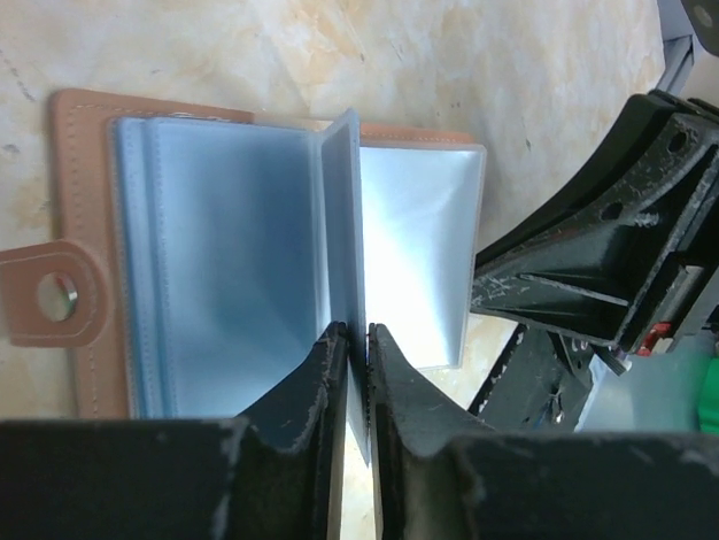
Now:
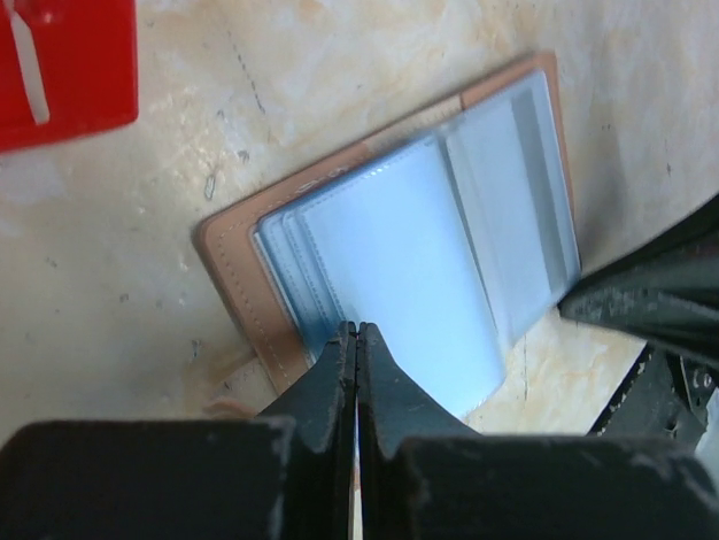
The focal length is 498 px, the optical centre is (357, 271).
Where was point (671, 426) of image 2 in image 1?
[554, 390]
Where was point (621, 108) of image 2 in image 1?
[470, 86]
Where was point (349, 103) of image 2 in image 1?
[145, 89]
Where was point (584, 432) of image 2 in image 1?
[466, 404]
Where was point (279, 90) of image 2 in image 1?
[51, 77]
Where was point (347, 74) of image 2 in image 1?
[138, 58]
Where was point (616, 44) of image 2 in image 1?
[457, 23]
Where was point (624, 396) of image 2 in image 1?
[504, 367]
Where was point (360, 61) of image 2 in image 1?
[153, 44]
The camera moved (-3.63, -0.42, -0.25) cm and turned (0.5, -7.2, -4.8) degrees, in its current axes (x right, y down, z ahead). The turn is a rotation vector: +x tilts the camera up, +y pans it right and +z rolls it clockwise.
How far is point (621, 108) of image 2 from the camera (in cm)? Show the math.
Match in image 1: (470, 86)
Lens distortion: small
With the camera's turn undone = (470, 86) rotated by (-0.5, 7.2, 4.8) degrees = (553, 97)
Shift in x = 553 - 621 = -68 px
Pixels from centre = 553 - 357 = 196 px
Depth = (focal length * move right - pixels from centre * move ahead) / shift = (498 * (-3.63) - 196 * (-0.25)) / (-68) = (-1807.74 - (-49)) / (-68) = -1758.74 / (-68) = 25.9 cm
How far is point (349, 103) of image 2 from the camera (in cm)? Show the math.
Match in image 1: (145, 89)
Lens distortion: small
With the camera's turn undone = (145, 89) rotated by (-0.5, 7.2, 4.8) degrees = (231, 88)
Shift in x = 231 - 349 = -118 px
Pixels from centre = 231 - 357 = -126 px
Depth = (focal length * move right - pixels from centre * move ahead) / shift = (498 * (-3.63) - (-126) * (-0.25)) / (-118) = (-1807.74 - 31.5) / (-118) = -1839.24 / (-118) = 15.6 cm
